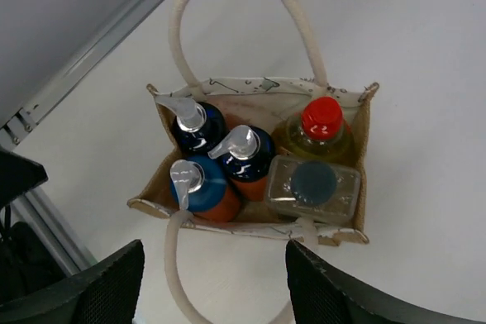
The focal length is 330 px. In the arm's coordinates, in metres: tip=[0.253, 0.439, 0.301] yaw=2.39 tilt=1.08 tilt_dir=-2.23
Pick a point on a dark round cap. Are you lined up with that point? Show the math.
Dark round cap: at (314, 181)
Going straight down, the gripper lands at: (251, 258)
Error right in the image ≈ 0.060 m
Error up in the image ≈ 0.055 m
Image right, in the arm's axes = (cos(yaw), sin(yaw)) = (cos(2.39), sin(2.39)) = (-0.731, 0.683)
Image up, in the arm's axes = (-sin(yaw), cos(yaw)) = (-0.683, -0.731)
Move = error right * image right + error up * image up = 0.060 * (-0.731, 0.683) + 0.055 * (-0.683, -0.731) = (-0.081, 0.001) m
New position = tip + move = (0.253, 0.439) + (-0.081, 0.001) = (0.172, 0.440) m
Length of the move = sqrt((-0.081)^2 + 0.001^2) = 0.081 m
Lined up (within 0.02 m)? 0.081 >= 0.02, so no
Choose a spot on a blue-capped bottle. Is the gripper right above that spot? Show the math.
Blue-capped bottle: at (198, 126)
Going straight down, the gripper lands at: (251, 258)
Error right in the image ≈ -0.036 m
Error up in the image ≈ 0.114 m
Image right, in the arm's axes = (cos(yaw), sin(yaw)) = (cos(2.39), sin(2.39)) = (-0.731, 0.683)
Image up, in the arm's axes = (-sin(yaw), cos(yaw)) = (-0.683, -0.731)
Move = error right * image right + error up * image up = -0.036 * (-0.731, 0.683) + 0.114 * (-0.683, -0.731) = (-0.052, -0.108) m
New position = tip + move = (0.253, 0.439) + (-0.052, -0.108) = (0.201, 0.331) m
Length of the move = sqrt((-0.052)^2 + (-0.108)^2) = 0.120 m
Lined up (within 0.02 m)? 0.120 >= 0.02, so no
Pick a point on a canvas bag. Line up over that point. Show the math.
Canvas bag: at (260, 102)
Going straight down, the gripper lands at: (251, 258)
Error right in the image ≈ 0.018 m
Error up in the image ≈ 0.156 m
Image right, in the arm's axes = (cos(yaw), sin(yaw)) = (cos(2.39), sin(2.39)) = (-0.731, 0.683)
Image up, in the arm's axes = (-sin(yaw), cos(yaw)) = (-0.683, -0.731)
Move = error right * image right + error up * image up = 0.018 * (-0.731, 0.683) + 0.156 * (-0.683, -0.731) = (-0.120, -0.102) m
New position = tip + move = (0.253, 0.439) + (-0.120, -0.102) = (0.133, 0.337) m
Length of the move = sqrt((-0.120)^2 + (-0.102)^2) = 0.157 m
Lined up to begin with (within 0.02 m)? 0.157 >= 0.02, so no
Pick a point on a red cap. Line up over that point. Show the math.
Red cap: at (321, 117)
Going straight down, the gripper lands at: (251, 258)
Error right in the image ≈ 0.064 m
Error up in the image ≈ 0.095 m
Image right, in the arm's axes = (cos(yaw), sin(yaw)) = (cos(2.39), sin(2.39)) = (-0.731, 0.683)
Image up, in the arm's axes = (-sin(yaw), cos(yaw)) = (-0.683, -0.731)
Move = error right * image right + error up * image up = 0.064 * (-0.731, 0.683) + 0.095 * (-0.683, -0.731) = (-0.112, -0.026) m
New position = tip + move = (0.253, 0.439) + (-0.112, -0.026) = (0.141, 0.413) m
Length of the move = sqrt((-0.112)^2 + (-0.026)^2) = 0.115 m
Lined up to begin with (within 0.02 m)? 0.115 >= 0.02, so no
